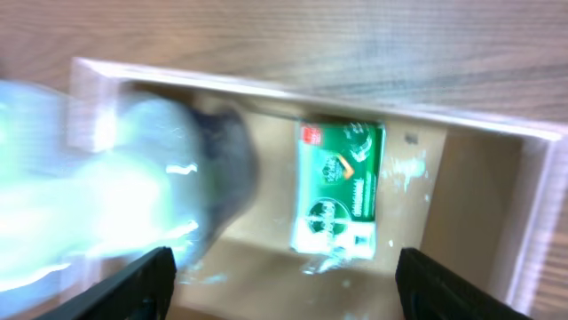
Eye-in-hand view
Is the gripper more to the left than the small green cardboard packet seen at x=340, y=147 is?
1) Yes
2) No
1
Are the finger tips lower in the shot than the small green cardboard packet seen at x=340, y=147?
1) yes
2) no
1
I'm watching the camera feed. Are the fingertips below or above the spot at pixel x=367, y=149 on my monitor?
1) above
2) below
2
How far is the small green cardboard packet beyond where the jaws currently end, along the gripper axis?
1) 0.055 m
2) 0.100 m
2
